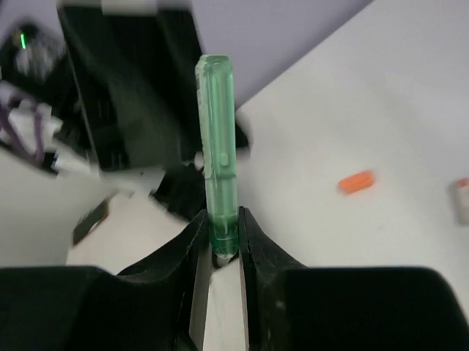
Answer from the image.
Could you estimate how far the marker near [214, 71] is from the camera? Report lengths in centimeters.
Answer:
11
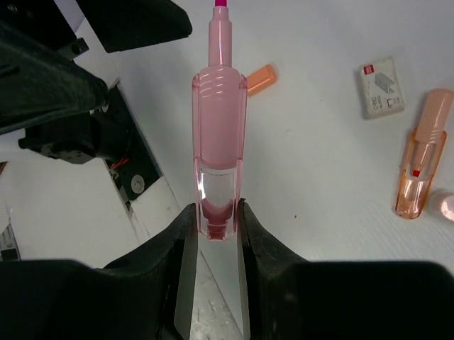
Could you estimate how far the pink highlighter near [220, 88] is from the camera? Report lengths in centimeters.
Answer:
13
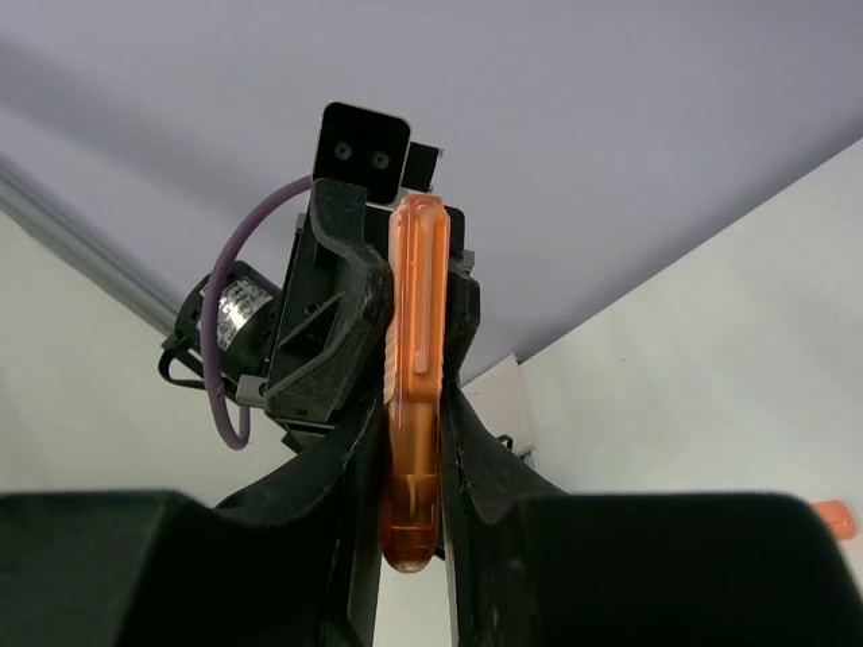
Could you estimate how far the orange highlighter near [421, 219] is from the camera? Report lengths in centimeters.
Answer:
12
